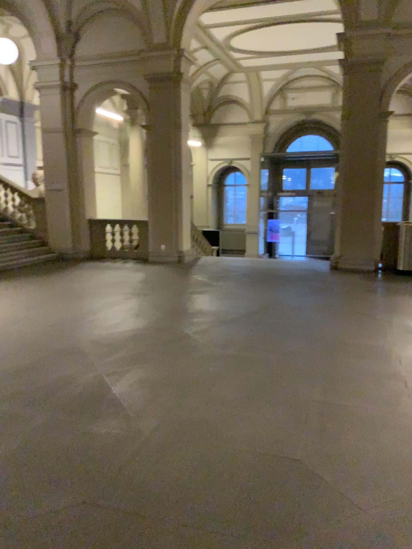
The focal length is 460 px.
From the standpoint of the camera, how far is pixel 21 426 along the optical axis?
313 centimetres

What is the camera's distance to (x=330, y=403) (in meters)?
3.47

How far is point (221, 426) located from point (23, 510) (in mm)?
1322

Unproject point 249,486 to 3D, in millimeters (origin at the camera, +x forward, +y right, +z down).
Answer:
(2484, 237, 1184)

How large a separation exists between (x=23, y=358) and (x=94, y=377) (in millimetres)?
907

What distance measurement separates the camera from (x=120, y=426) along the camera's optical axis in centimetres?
312

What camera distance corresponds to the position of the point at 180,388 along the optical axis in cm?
376

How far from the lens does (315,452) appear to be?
281 cm

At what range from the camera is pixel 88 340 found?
4.92 meters

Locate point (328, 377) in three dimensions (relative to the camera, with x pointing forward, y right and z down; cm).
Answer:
(396, 106, 94)

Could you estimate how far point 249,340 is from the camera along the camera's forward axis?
4.96 m

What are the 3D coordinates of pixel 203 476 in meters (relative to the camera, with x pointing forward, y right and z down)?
(2.58, -0.01, 1.17)

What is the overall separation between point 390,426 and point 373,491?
770 mm

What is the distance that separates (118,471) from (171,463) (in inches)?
12.3

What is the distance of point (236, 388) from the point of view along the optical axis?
3760 mm

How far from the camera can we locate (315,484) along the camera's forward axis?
2496 mm
